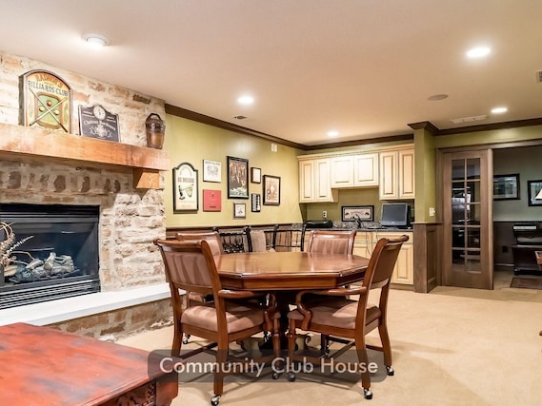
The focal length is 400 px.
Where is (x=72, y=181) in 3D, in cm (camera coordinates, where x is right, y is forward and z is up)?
(-171, 339, 19)

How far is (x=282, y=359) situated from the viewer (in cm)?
255

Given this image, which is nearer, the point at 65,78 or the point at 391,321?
the point at 65,78

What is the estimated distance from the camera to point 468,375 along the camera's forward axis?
264 cm

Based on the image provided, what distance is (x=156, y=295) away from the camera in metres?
3.60

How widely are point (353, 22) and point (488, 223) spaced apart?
421 centimetres

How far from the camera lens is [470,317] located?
13.6ft

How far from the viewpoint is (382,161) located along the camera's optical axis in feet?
20.0

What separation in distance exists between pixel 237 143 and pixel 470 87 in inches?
115

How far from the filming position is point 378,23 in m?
2.55

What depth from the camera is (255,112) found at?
15.6ft

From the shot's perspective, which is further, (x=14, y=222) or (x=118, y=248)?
(x=118, y=248)

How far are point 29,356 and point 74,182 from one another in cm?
242

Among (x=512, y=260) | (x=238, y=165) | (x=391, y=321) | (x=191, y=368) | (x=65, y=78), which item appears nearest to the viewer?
(x=191, y=368)

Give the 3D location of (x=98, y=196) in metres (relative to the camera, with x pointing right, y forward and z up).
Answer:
(-1.60, 3.65, 0.06)

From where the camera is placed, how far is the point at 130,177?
3.83 meters

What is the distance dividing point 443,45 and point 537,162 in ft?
19.4

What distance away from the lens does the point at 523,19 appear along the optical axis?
2.52 m

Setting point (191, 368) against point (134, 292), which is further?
point (134, 292)

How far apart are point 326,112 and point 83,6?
9.95 ft

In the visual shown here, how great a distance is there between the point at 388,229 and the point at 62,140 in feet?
14.4

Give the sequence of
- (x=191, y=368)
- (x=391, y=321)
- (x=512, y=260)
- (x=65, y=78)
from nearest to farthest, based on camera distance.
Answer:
(x=191, y=368) → (x=65, y=78) → (x=391, y=321) → (x=512, y=260)

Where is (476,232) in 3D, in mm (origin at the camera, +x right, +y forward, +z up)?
(2953, 5702, -424)
